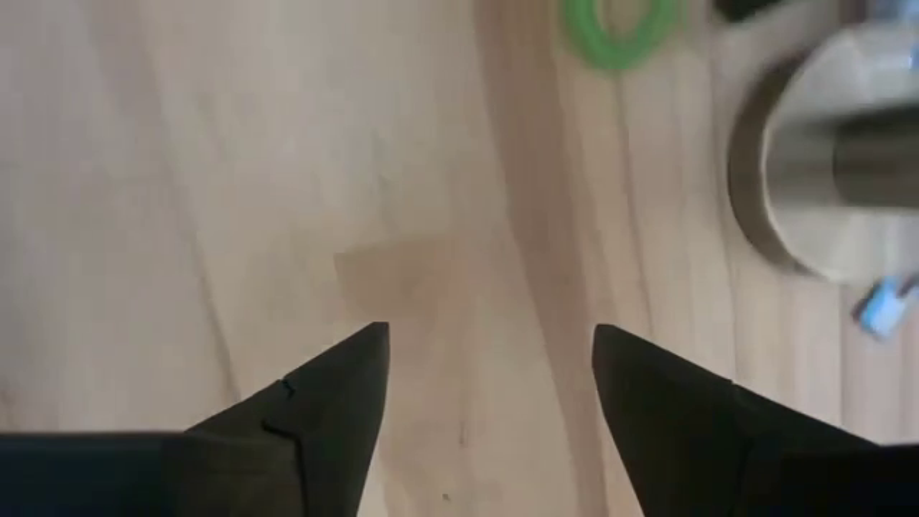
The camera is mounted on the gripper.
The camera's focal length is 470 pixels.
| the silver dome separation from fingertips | 15.1 centimeters |
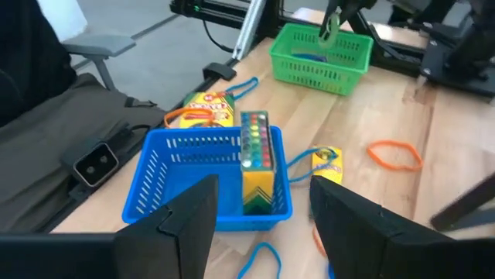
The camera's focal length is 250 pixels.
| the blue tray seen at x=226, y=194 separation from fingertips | 19.6 centimeters |
